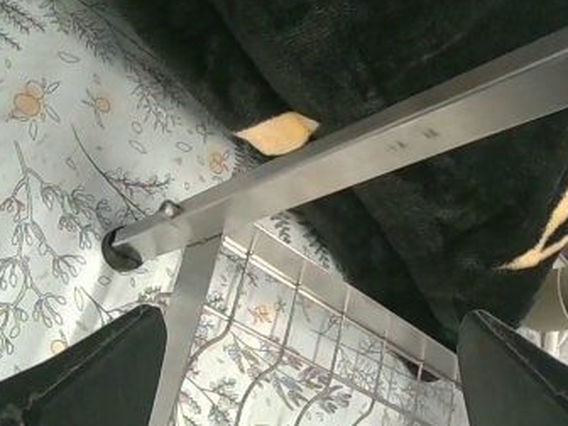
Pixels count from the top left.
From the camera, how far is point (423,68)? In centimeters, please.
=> 32.1
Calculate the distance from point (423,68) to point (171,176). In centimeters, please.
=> 15.5
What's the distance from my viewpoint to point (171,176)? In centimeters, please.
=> 38.4
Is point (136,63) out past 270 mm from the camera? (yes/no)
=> yes
